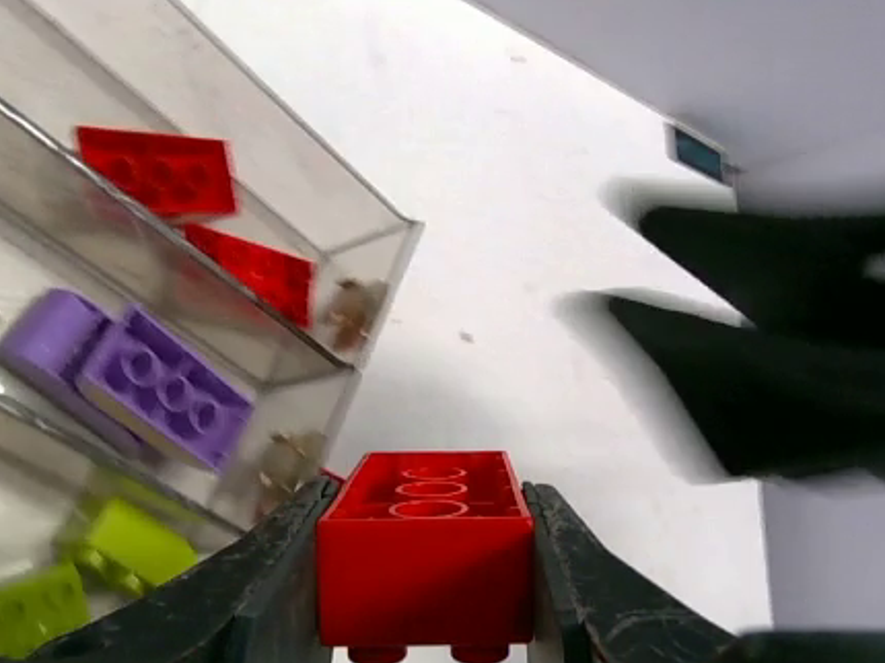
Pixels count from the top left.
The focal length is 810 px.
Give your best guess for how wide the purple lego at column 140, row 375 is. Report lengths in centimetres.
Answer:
Just about 3.5 cm.
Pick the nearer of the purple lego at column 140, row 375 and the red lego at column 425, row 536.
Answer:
The red lego, I think.
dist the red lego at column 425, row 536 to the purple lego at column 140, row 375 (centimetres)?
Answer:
Roughly 20.0 cm in a straight line.
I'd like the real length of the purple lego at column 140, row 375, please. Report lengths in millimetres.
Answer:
Estimated 64 mm.
